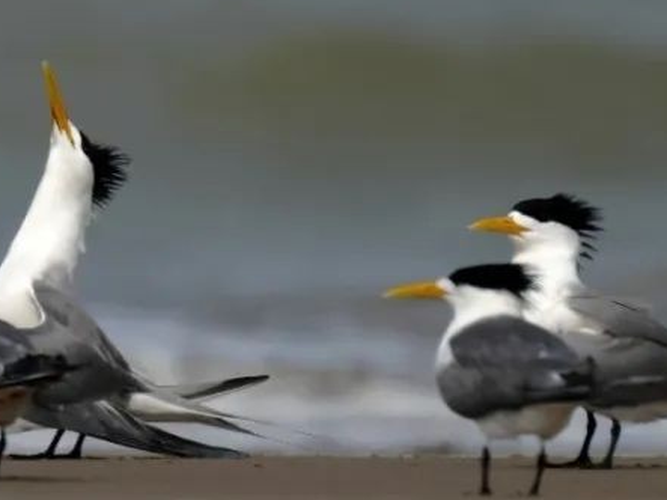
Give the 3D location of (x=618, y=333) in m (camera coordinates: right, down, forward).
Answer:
(0.79, 0.23, 16.31)

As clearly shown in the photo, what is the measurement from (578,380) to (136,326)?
12.8 m

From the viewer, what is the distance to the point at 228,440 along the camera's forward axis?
67.2 feet

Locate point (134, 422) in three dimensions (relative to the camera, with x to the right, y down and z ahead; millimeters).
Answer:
(-583, 506, 17301)

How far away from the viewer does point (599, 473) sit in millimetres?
16165

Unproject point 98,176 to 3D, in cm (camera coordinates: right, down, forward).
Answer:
(-79, -25, 1992)

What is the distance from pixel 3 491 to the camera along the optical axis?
1451 centimetres

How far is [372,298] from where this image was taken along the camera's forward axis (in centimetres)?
2752

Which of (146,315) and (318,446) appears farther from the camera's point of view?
(146,315)

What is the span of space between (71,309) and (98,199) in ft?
9.56

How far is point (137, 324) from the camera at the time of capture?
26234 mm

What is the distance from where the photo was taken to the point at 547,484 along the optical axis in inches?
592

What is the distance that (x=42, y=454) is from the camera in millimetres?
17948

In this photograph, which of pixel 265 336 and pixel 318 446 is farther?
pixel 265 336

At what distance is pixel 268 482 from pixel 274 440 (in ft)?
15.4

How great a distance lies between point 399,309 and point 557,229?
882 cm

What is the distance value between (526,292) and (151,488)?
173 cm

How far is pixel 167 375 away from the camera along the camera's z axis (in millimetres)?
24238

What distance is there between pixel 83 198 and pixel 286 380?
3.51 m

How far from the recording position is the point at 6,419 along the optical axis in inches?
617
